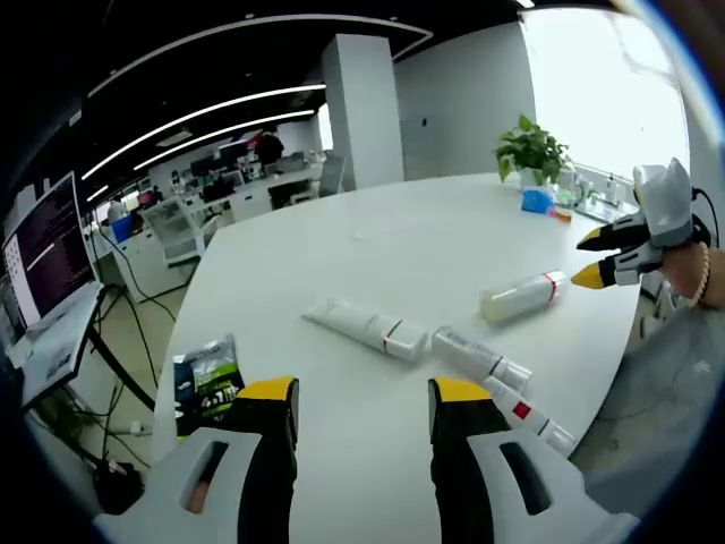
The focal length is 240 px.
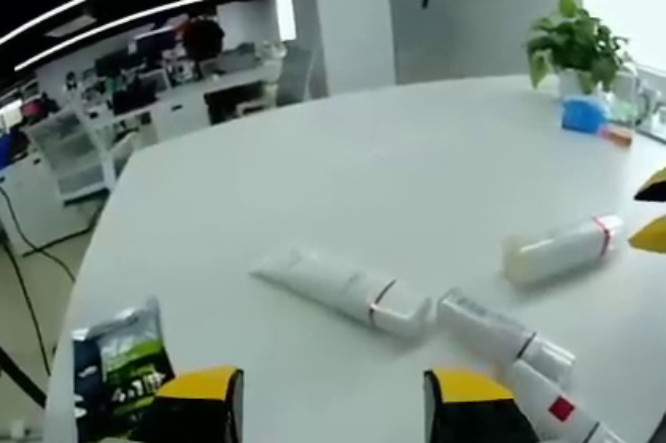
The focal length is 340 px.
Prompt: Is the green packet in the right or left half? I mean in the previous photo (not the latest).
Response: Left

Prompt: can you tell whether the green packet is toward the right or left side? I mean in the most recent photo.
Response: Left

